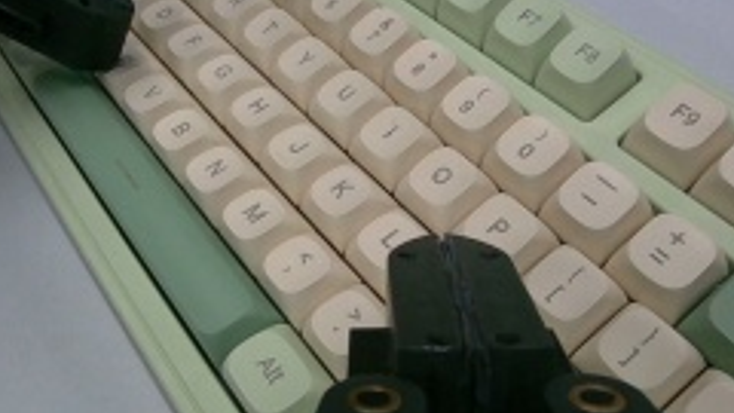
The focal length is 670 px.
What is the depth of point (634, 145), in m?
0.149
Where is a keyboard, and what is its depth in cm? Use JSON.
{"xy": [365, 96], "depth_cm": 16.9}
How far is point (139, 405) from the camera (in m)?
0.165
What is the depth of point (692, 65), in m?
0.201
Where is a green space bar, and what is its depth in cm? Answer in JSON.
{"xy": [224, 310], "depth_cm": 14.5}
